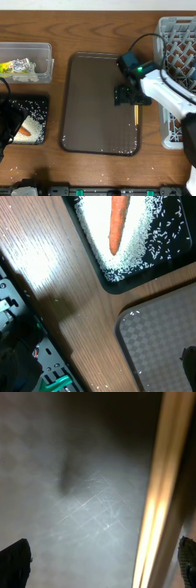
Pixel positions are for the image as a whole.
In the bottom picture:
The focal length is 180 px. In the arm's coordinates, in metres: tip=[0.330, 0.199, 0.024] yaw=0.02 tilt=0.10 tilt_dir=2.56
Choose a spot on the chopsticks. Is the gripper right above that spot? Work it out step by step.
Chopsticks: pixel (163, 495)
Going straight down, the gripper lands at: (104, 520)
Error right in the picture: about 0.037 m
Error up in the picture: about 0.023 m
Picture right, in the arm's axes = (cos(yaw), sin(yaw)) = (cos(0.02), sin(0.02)) = (1.000, 0.020)
Picture up, in the arm's axes = (-sin(yaw), cos(yaw)) = (-0.020, 1.000)
Move = error right * picture right + error up * picture up = 0.037 * (1.000, 0.020) + 0.023 * (-0.020, 1.000) = (0.037, 0.024) m
New position = tip + move = (0.330, 0.199) + (0.037, 0.024) = (0.367, 0.223) m
Length of the move = sqrt(0.037^2 + 0.024^2) = 0.044 m
Lined up (within 0.02 m)? 0.044 >= 0.02, so no
